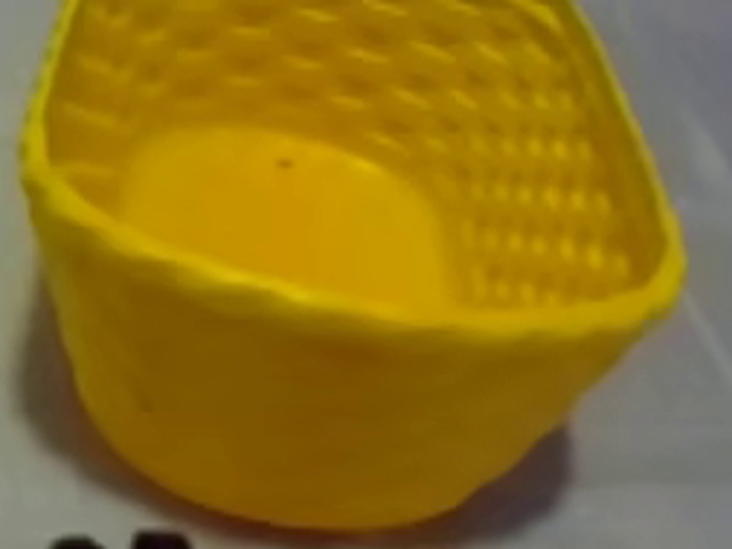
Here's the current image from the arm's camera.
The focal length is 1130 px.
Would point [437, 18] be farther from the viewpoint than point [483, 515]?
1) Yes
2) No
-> 1
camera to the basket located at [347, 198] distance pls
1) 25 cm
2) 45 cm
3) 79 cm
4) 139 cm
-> 2
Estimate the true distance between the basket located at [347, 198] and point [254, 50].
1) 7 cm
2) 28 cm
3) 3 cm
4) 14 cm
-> 1
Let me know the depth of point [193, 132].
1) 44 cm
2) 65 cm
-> 1
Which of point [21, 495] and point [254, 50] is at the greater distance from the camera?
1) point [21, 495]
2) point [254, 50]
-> 2
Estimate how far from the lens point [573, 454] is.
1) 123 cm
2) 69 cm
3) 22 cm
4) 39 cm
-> 4
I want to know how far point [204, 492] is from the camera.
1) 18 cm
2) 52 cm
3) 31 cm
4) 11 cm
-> 3
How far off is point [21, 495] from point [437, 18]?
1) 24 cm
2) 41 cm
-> 1
